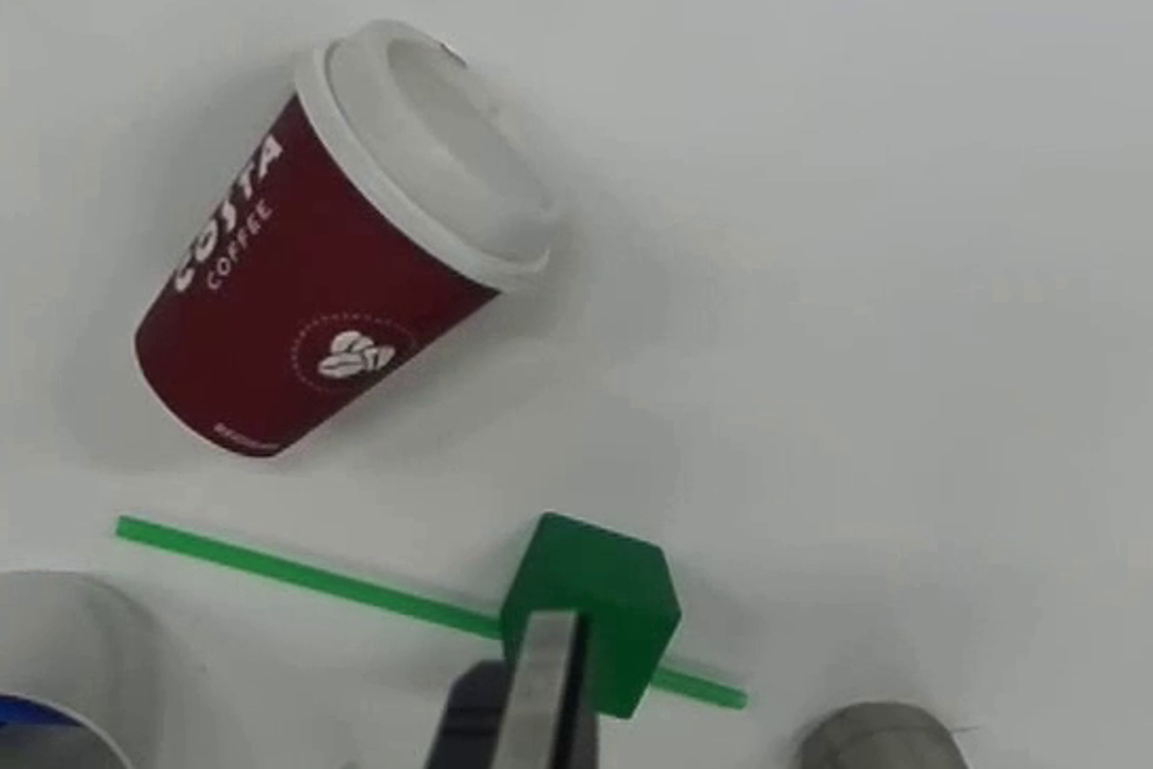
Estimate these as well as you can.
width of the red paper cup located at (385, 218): 7 centimeters.
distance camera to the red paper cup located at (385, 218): 39 centimeters.
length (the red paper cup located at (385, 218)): 13 centimeters.
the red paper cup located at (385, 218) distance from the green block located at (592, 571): 17 centimeters.
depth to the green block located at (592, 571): 52 centimeters.
